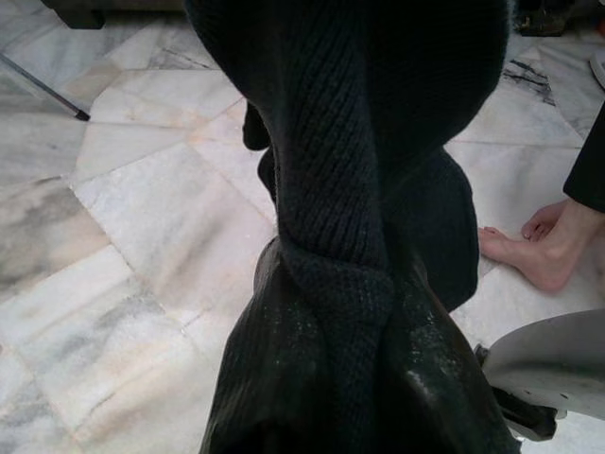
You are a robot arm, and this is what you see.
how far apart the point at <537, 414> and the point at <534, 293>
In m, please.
About 0.563m.
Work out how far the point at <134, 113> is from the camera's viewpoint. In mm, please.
About 1130mm.
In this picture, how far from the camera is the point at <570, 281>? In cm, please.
About 85.5cm.
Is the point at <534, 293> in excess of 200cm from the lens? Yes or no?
No.
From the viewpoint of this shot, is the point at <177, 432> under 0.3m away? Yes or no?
No.
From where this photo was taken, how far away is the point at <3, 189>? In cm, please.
About 102.3cm.
